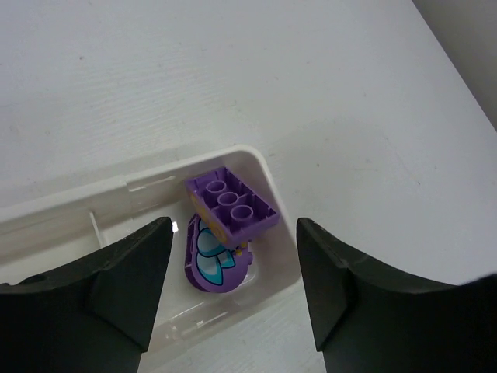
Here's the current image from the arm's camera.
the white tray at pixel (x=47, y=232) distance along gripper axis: 1.1 centimetres
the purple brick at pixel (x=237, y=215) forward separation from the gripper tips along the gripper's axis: 2.6 centimetres
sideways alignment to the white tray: left by 11.4 centimetres
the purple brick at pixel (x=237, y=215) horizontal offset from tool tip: left by 0.2 centimetres
